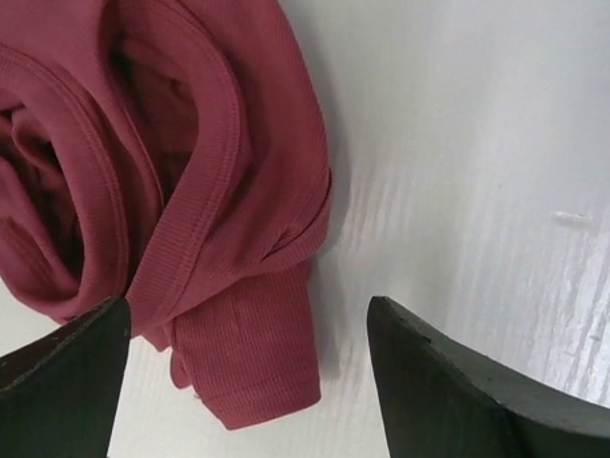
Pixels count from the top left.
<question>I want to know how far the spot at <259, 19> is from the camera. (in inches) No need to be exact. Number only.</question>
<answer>8</answer>
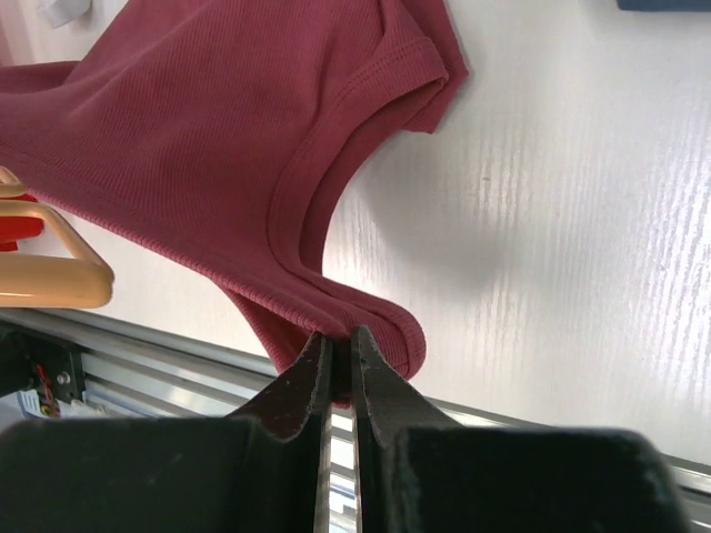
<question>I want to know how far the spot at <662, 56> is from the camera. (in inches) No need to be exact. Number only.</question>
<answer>7</answer>
